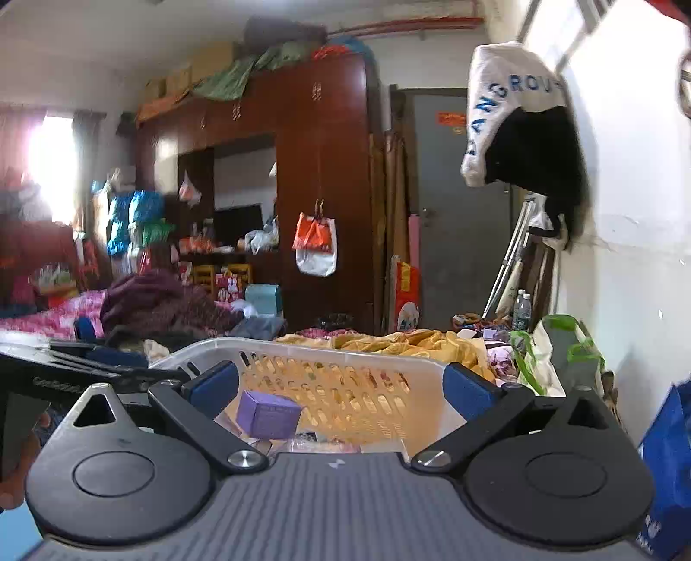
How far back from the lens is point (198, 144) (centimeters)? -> Depth: 262.6cm.
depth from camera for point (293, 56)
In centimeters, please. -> Estimated at 214.1cm.
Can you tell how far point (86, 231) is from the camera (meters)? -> Maybe 2.689m.
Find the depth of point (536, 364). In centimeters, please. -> It's 62.1cm away.
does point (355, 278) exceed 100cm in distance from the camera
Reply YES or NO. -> YES
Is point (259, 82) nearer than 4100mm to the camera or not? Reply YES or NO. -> YES
